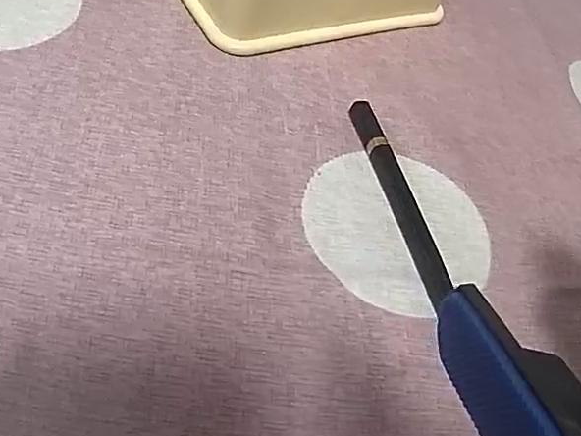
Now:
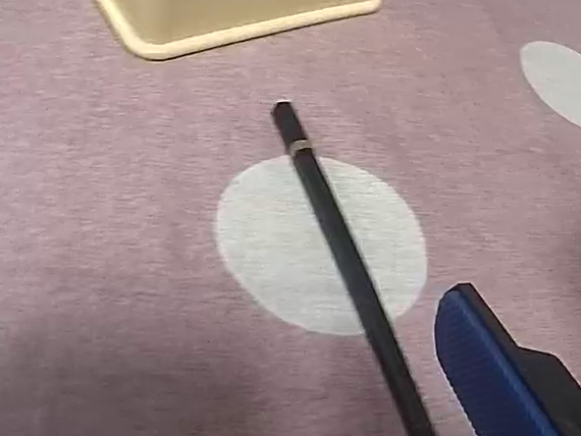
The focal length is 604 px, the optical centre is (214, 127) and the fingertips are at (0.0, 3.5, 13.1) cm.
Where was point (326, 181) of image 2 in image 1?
[403, 177]
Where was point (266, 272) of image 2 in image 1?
[349, 257]
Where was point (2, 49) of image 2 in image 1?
[90, 36]
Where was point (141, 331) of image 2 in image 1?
[237, 306]
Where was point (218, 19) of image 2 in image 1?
[299, 20]
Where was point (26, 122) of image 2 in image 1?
[119, 106]
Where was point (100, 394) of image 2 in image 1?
[197, 365]
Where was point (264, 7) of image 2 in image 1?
[341, 12]
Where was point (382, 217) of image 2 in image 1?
[451, 212]
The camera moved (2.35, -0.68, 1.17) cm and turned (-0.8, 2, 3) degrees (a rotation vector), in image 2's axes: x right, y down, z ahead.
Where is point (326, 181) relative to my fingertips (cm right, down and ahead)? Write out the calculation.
In image 1: (403, 177)
Lens distortion: too large to triangulate
Estimated depth ~ 20.2 cm
Right of the camera = (x - centre x) * depth / focal length = (326 - 214) * 20.2 / 604 = 3.7 cm
Down from the camera = (y - centre y) * depth / focal length = (181 - 127) * 20.2 / 604 = 1.8 cm
Offset = (right, down, depth) - fingertips = (3.7, 1.8, 20.2) - (0.0, 3.5, 13.1) = (3.7, -1.7, 7.1) cm
If I closed now, would that point be between the fingertips? no
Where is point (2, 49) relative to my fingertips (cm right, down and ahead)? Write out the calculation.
In image 1: (90, 36)
Lens distortion: too large to triangulate
Estimated depth ~ 23.0 cm
Right of the camera ~ -8.5 cm
Down from the camera ~ -3.1 cm
Offset = (right, down, depth) - fingertips = (-8.5, -3.1, 23.0) - (0.0, 3.5, 13.1) = (-8.5, -6.6, 9.9) cm
If I closed now, would that point be between the fingertips? no
